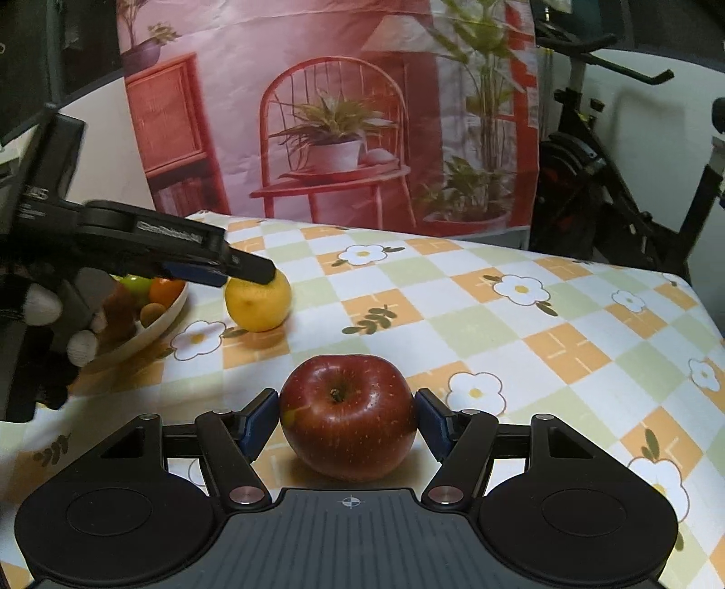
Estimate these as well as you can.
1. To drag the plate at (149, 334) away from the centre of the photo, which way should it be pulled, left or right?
left
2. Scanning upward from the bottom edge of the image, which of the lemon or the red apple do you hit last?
the lemon
